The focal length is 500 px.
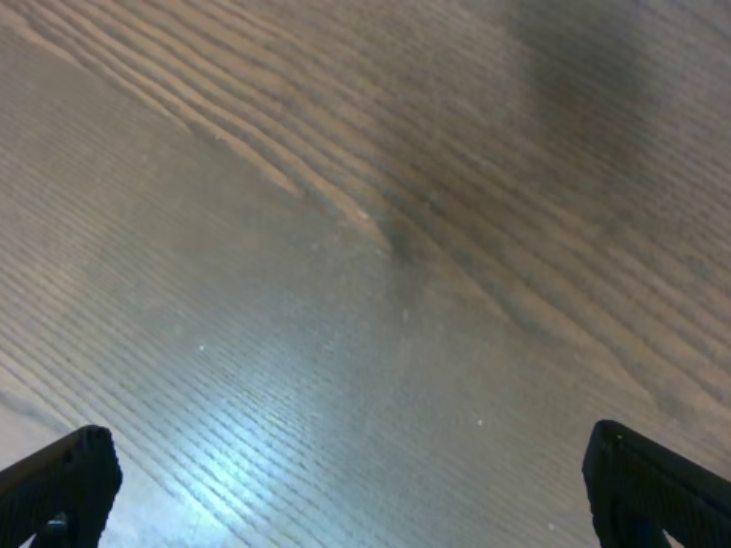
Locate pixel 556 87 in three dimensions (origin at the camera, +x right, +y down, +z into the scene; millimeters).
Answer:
(107, -105, 282)

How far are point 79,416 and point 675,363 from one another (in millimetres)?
331

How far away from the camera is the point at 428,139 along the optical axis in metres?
0.282

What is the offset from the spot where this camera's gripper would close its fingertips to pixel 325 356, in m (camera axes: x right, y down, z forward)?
(-0.017, 0.012, 0.179)

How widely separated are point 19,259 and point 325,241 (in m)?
0.184

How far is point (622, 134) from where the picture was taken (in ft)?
0.917

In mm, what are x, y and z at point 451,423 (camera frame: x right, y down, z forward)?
(46, 81, 270)

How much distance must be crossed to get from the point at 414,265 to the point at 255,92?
0.138 meters

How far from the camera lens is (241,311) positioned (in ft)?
0.908

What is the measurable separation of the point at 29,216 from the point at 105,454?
255 mm

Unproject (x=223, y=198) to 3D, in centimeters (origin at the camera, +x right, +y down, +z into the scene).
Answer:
(-8.3, -4.4, 28.2)

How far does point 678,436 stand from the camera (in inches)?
10.51

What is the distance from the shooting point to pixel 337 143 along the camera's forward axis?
283 mm

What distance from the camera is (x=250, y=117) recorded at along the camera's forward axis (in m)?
0.285

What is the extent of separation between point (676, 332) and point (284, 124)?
0.800 feet

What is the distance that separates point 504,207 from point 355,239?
3.32 inches

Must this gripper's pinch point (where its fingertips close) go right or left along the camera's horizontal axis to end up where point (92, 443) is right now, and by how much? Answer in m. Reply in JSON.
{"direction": "left", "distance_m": 0.043}

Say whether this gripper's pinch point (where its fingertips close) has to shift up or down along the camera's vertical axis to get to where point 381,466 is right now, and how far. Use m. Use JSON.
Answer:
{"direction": "down", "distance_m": 0.071}

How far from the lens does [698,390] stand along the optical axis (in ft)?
0.881

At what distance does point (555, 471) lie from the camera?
0.876 ft

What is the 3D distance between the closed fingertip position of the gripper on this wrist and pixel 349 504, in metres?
0.196

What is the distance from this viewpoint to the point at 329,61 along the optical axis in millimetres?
286
